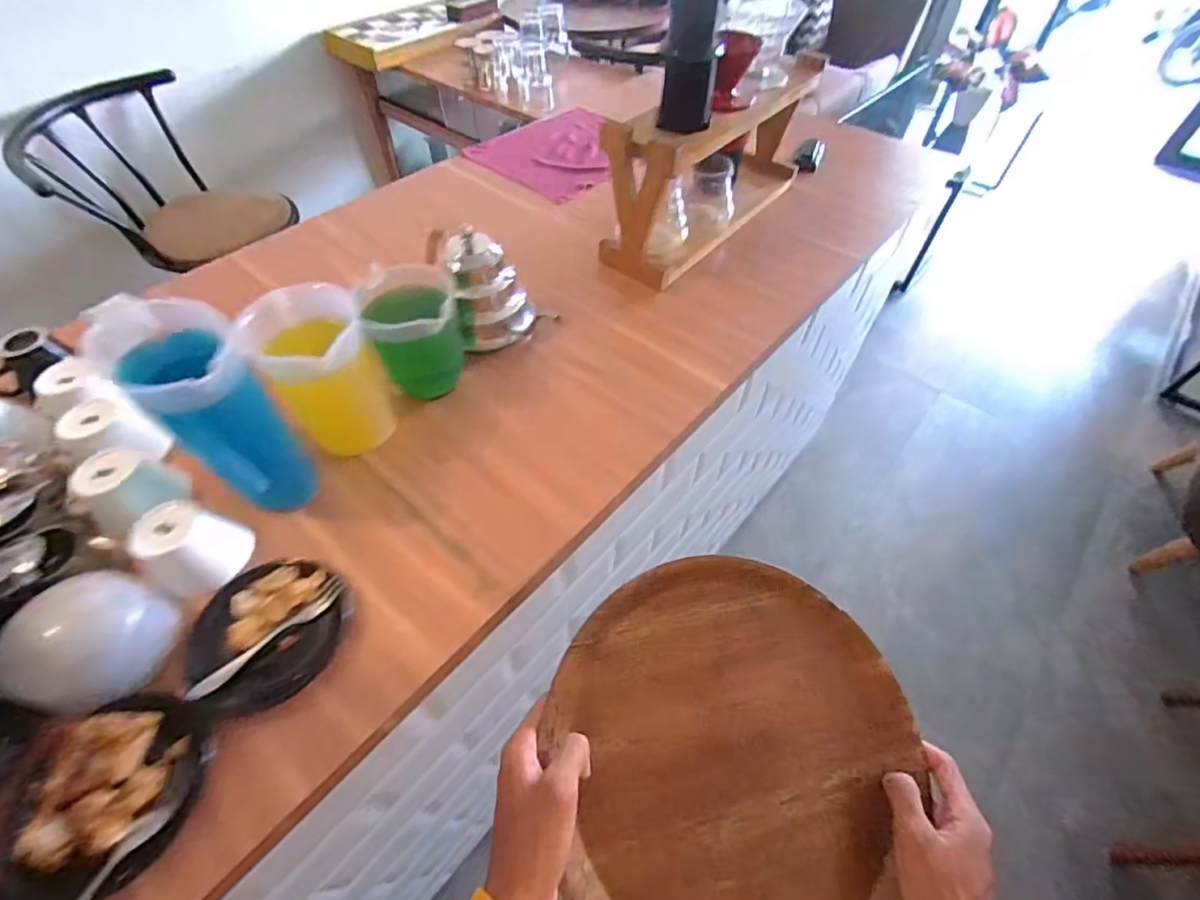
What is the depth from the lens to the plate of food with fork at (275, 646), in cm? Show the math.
Edge pixels: (192, 701), (336, 570)
Physical size across the line of sight ≈ 18.3 cm
Size in pixels = √((336 - 192)² + (701 - 570)²) = 195 px
Focal length ≈ 530 px
Distance = focal length × physical size / size in pixels = 530 × 18.3 / 195 = 49.7 cm
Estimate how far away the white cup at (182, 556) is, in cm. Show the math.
Edge pixels: (132, 526), (239, 574)
Physical size across the line of sight ≈ 11.7 cm
Size in pixels = √((239 - 132)² + (574 - 526)²) = 117 px
Distance = focal length × physical size / size in pixels = 530 × 11.7 / 117 = 53.0 cm
